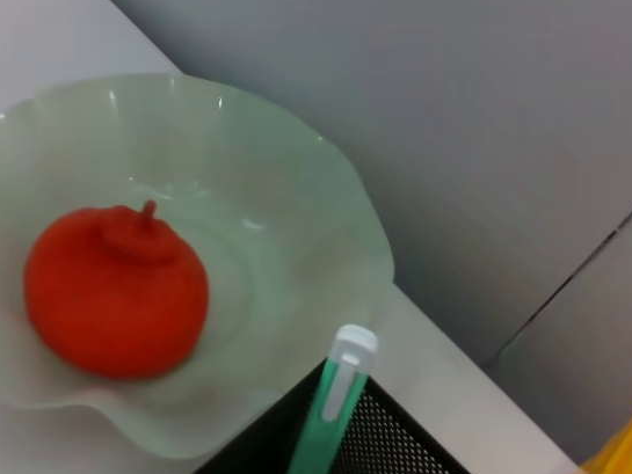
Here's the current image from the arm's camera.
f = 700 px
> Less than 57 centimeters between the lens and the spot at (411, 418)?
Yes.
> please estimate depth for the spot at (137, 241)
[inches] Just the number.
12.0
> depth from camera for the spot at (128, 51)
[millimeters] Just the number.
479
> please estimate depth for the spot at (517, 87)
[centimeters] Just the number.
35.2
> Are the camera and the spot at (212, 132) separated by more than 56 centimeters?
No.
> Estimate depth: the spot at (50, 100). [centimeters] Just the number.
36.6
